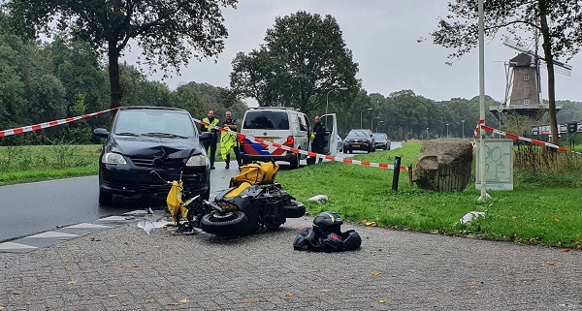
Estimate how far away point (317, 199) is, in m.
11.453
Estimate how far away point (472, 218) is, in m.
8.984
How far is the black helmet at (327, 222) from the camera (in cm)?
711.3
